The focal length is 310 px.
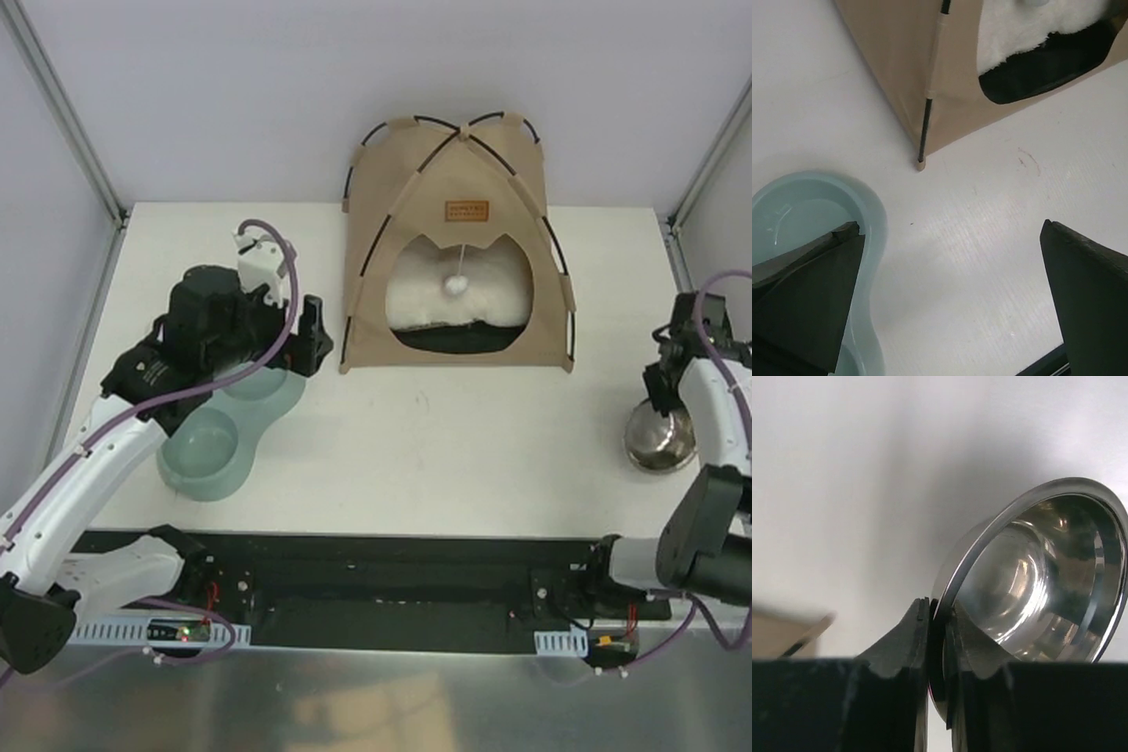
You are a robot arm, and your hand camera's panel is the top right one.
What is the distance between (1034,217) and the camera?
40.7 cm

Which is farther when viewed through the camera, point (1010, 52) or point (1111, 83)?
point (1111, 83)

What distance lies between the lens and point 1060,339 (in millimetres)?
381

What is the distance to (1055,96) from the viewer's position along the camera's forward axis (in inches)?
17.46

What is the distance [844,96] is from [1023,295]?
1.134 ft

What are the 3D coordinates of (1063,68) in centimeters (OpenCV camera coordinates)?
(17.4, -16.8, 42.4)

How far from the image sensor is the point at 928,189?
0.398 metres

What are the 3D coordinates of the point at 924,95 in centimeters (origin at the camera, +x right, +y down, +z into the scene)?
(-1.5, -8.6, 29.0)

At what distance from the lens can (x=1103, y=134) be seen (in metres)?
0.441

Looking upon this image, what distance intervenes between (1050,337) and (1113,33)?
0.444 m

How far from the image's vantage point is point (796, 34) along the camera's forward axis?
0.417 meters

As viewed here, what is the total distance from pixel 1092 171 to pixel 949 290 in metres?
0.261

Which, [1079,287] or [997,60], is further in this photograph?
[997,60]

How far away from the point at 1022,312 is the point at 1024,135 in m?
0.237

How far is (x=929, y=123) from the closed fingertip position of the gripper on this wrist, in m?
0.188

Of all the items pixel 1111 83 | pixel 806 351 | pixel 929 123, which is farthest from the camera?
pixel 1111 83

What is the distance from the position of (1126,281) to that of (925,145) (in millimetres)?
308

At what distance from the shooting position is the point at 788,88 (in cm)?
40.2

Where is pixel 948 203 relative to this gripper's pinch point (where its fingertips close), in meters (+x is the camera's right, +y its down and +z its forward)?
(0.005, 0.000, 0.249)

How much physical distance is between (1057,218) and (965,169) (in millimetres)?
143

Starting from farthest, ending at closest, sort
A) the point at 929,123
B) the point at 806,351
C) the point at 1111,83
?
the point at 1111,83, the point at 929,123, the point at 806,351

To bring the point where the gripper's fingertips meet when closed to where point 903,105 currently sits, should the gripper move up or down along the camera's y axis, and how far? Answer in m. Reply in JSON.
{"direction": "up", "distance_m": 0.111}

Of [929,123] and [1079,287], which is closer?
[1079,287]

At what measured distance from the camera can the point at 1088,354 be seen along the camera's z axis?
0.311ft

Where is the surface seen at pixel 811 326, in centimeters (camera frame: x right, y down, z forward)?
(-4.0, 4.3, 9.7)

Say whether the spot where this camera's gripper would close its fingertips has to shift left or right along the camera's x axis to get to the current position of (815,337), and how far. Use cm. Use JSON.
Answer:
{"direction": "left", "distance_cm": 4.6}

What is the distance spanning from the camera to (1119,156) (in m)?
0.438
